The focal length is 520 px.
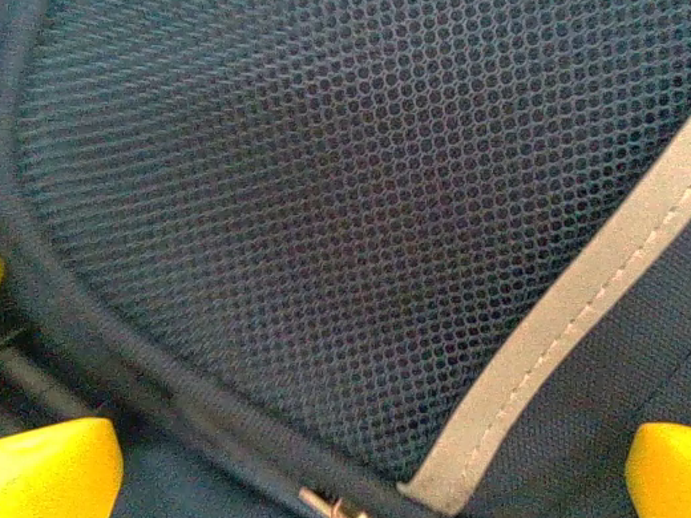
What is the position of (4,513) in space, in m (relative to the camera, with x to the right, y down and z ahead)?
(-0.044, 0.033, 0.070)

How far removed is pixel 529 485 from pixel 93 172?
0.341 feet

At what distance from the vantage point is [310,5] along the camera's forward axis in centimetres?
9.4

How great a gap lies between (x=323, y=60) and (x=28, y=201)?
0.210 feet

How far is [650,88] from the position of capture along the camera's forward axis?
0.087 metres

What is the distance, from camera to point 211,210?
102 millimetres

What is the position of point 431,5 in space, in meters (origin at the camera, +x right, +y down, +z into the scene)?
(0.015, -0.046, 0.091)

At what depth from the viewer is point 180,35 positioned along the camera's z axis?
0.328 ft

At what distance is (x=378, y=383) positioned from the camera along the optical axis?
101 millimetres

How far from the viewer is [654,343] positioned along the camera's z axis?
0.296 feet

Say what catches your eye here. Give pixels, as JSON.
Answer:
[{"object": "dark mesh panel", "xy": [347, 164]}]

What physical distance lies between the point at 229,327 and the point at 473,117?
0.061m

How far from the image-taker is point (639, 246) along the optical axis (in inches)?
3.46

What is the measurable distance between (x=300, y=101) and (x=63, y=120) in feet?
0.156

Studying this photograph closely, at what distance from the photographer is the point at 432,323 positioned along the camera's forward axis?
0.326ft
